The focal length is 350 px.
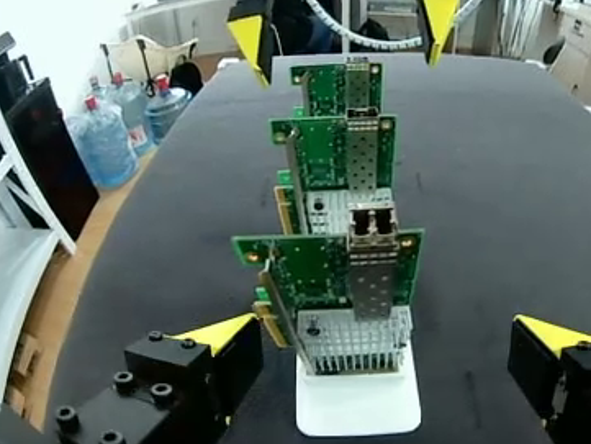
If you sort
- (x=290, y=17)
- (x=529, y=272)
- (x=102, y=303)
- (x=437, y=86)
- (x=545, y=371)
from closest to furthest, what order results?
(x=545, y=371) < (x=529, y=272) < (x=102, y=303) < (x=437, y=86) < (x=290, y=17)

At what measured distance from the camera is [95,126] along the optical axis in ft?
4.976

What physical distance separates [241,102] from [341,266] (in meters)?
0.467

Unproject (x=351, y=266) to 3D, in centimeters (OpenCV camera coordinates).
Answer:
(1.7, 1.4, 10.6)

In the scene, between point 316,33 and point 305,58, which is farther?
point 316,33

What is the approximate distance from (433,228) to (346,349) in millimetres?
180

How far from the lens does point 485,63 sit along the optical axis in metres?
0.560

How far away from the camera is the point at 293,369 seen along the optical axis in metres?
0.230

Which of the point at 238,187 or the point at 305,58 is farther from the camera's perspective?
the point at 305,58

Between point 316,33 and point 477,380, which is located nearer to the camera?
point 477,380

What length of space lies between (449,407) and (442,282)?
0.342 ft

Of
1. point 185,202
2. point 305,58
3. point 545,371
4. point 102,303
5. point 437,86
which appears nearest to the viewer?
point 545,371

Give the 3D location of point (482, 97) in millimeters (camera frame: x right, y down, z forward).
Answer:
(287, -198, 459)

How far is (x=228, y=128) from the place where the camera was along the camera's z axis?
0.473m

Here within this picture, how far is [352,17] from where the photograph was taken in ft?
7.051

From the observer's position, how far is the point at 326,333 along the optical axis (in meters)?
0.149

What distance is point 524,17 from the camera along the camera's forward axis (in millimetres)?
1685

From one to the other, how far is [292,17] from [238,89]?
4.496 ft

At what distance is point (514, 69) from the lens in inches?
20.90

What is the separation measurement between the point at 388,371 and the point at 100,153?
1.836 meters

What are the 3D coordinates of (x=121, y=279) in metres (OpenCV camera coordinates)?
(-0.175, 0.058, 0.308)

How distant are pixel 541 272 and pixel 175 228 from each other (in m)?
0.352

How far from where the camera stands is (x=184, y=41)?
9.700 feet
